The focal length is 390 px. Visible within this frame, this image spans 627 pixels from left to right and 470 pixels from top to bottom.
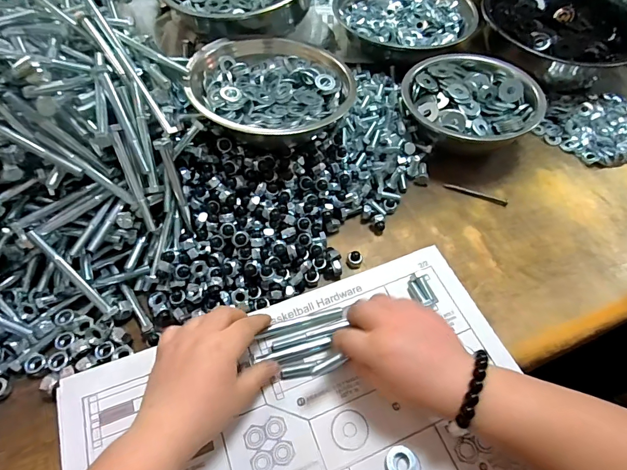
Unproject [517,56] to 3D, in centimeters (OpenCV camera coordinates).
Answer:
(31.5, -27.6, 59.3)

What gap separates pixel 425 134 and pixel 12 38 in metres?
0.452

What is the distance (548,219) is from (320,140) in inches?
11.60

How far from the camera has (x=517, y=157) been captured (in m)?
0.532

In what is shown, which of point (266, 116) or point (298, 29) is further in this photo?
point (298, 29)

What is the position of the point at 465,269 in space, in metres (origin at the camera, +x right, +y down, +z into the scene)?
(0.170, 0.038, 0.437)

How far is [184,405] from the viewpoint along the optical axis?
0.276 metres

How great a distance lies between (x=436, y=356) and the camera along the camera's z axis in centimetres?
28.4

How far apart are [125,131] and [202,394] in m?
0.252

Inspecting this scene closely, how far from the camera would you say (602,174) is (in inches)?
20.26

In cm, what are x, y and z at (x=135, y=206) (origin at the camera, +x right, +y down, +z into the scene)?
(-17.6, -2.9, 38.8)

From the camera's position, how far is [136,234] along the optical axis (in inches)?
16.02

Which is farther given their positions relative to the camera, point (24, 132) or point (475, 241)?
point (475, 241)

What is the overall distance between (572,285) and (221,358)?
1.247 feet

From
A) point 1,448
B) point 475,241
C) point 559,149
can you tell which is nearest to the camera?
point 1,448

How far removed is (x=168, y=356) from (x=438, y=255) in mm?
280

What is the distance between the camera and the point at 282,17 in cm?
52.4

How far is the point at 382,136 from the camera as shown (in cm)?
49.6

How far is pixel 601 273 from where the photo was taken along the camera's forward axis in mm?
439

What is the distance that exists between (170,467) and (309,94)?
0.368 meters

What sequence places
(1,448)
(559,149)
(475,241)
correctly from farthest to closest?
(559,149)
(475,241)
(1,448)

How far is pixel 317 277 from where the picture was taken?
42.1cm
